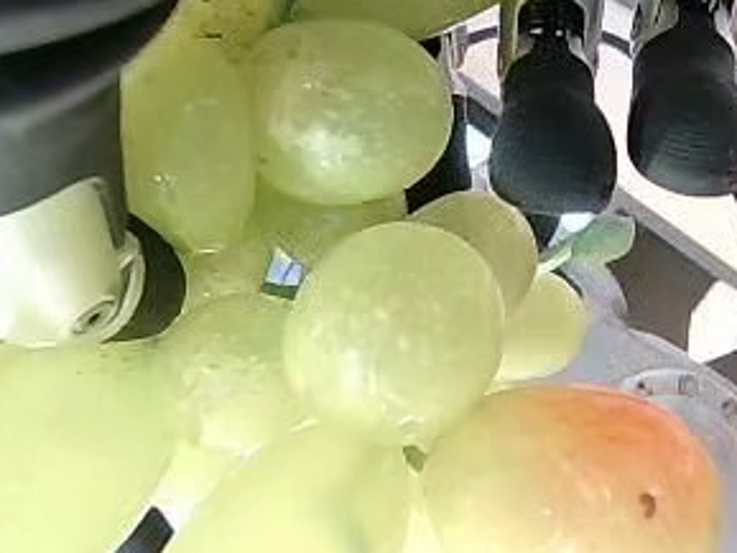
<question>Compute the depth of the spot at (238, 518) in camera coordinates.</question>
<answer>About 9.4 cm.</answer>
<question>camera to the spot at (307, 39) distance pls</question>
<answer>About 10.2 cm.</answer>
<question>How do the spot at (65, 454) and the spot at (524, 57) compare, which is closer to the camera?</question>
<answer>The spot at (65, 454).</answer>
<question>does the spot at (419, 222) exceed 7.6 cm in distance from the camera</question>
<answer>Yes.</answer>
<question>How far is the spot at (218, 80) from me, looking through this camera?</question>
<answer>About 10.1 cm.</answer>
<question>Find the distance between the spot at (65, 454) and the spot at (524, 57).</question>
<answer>About 10.5 cm.</answer>
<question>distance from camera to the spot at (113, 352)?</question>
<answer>About 9.8 cm.</answer>
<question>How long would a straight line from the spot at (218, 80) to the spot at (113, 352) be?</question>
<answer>About 3.4 cm.</answer>
